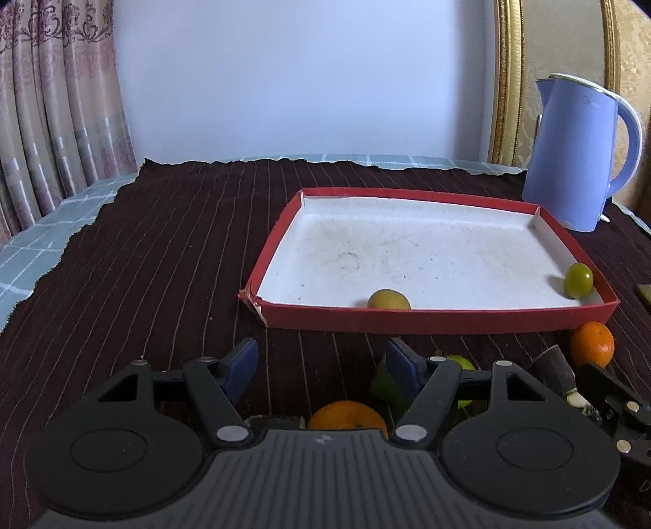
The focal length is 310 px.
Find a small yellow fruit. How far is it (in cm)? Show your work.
Location: (389, 300)
Edges: (368, 299), (407, 299)
Apparent span = 407 - 368 = 39 px
Actual span: about 2.7 cm
Depth = focal length * actual span / apparent span = 310 * 2.7 / 39 = 21.5 cm
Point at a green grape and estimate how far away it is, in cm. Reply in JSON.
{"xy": [580, 280], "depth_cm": 21.2}
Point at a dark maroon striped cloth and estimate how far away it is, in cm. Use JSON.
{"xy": [150, 280], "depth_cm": 27.7}
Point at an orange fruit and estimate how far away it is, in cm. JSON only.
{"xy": [342, 414], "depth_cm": 13.8}
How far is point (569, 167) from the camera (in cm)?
31.6
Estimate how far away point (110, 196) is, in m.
0.514
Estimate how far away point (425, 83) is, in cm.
67.7
